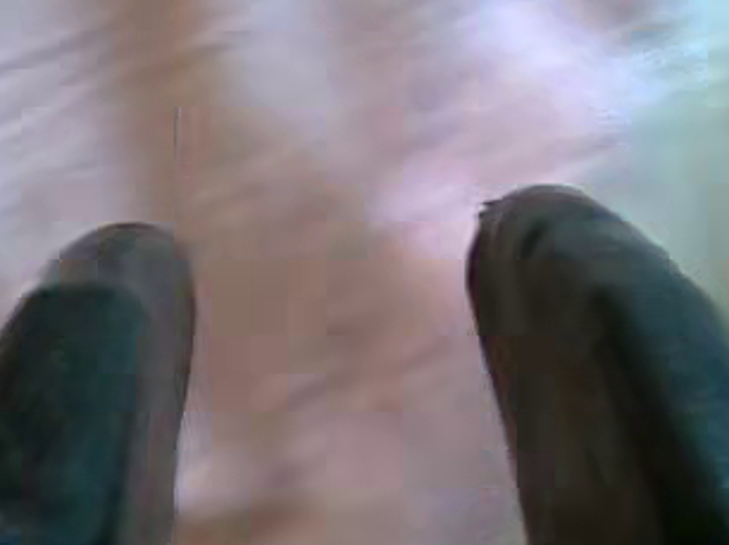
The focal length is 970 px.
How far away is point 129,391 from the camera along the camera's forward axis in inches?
2.56

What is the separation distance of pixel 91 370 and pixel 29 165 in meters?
0.085

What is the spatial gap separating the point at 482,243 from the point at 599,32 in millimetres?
47

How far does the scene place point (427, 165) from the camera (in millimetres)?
134

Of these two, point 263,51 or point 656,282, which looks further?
point 263,51

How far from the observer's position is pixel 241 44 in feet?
0.446

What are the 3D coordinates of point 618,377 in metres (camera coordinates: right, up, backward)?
(0.018, -0.007, -0.066)

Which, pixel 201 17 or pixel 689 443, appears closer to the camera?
pixel 689 443

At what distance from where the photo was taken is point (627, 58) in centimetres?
15.1

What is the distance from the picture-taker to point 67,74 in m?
0.143

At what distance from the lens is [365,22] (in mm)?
137

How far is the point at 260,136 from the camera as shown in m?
0.134

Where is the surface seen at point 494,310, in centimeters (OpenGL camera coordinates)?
(1.5, -0.5, -10.9)

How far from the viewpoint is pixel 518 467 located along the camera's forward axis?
0.316 feet

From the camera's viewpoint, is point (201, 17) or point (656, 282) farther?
point (201, 17)

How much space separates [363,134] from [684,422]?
0.081m

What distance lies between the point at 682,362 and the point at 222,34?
9.2cm

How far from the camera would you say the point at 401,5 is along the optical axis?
0.455 feet

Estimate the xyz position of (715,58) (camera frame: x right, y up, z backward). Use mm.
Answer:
(57, 34, -159)

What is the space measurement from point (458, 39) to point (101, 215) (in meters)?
0.058
